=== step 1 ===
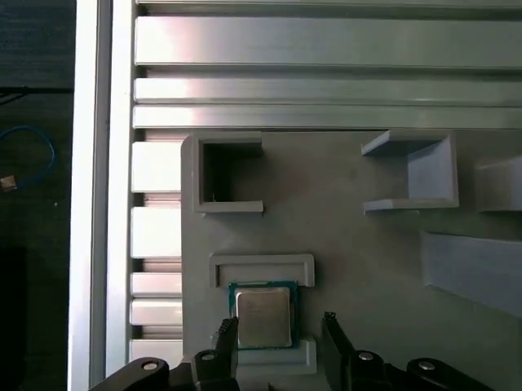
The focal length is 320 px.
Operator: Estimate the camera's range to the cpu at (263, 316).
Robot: The z-distance from the camera to the cpu at (263, 316) is 17.4 cm.
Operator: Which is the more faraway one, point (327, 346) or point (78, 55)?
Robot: Of point (327, 346) and point (78, 55), the camera is farther from point (78, 55).
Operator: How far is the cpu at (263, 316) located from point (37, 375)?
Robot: A straight line from the cpu at (263, 316) to point (37, 375) would be 121.4 cm long.
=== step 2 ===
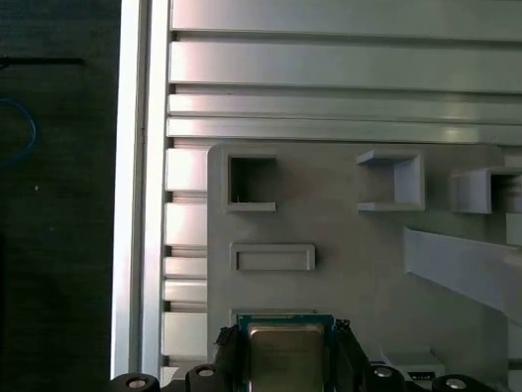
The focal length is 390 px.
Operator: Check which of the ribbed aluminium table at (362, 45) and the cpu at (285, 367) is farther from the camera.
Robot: Comparing the ribbed aluminium table at (362, 45) with the cpu at (285, 367), the object at greater depth is the ribbed aluminium table.
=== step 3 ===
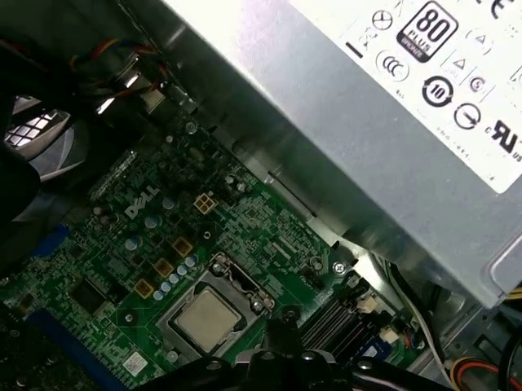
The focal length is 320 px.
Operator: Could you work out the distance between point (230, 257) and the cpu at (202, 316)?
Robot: The distance from point (230, 257) to the cpu at (202, 316) is 4.1 cm.
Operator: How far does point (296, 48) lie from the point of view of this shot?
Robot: Point (296, 48) sits 7.0 cm from the camera.
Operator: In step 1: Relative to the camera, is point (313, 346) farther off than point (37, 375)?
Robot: No.
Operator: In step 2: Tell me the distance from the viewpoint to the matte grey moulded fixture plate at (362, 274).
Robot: The camera sees the matte grey moulded fixture plate at (362, 274) at a depth of 28.2 cm.
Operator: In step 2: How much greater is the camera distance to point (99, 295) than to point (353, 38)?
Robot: Depth-wise, point (99, 295) exceeds point (353, 38) by 84.6 cm.
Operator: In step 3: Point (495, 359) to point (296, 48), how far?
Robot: The distance of point (495, 359) from point (296, 48) is about 25.1 cm.
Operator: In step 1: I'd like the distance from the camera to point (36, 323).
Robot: Point (36, 323) is at a depth of 102.6 cm.
